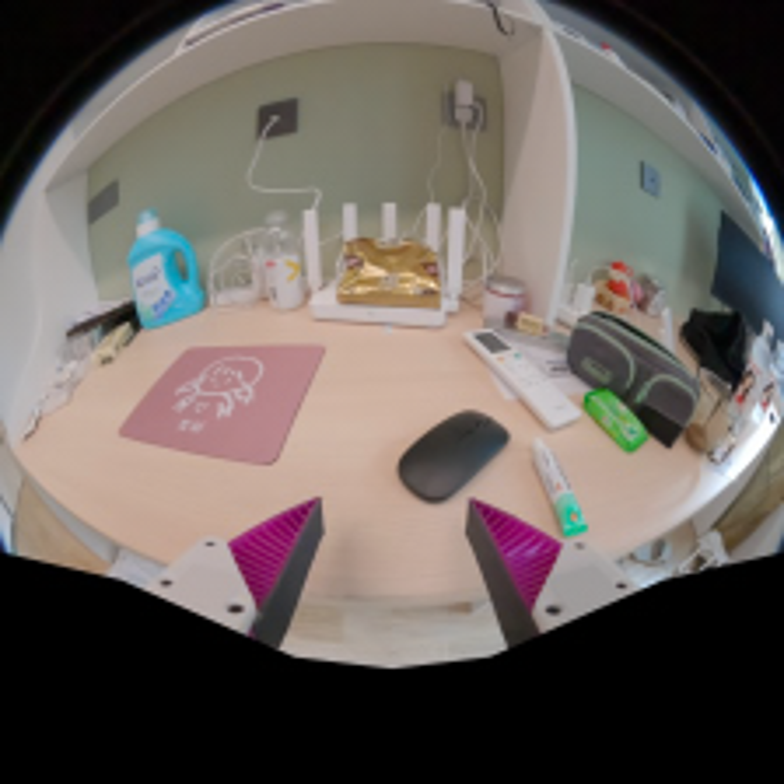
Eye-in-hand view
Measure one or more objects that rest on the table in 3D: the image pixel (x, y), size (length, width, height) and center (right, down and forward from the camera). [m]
- white green tube: [572, 519], [0.097, 0.025, 0.018], [0.137, 0.082, 0.225] m
- black computer mouse: [460, 446], [0.097, 0.052, 0.023], [0.053, 0.054, 0.257] m

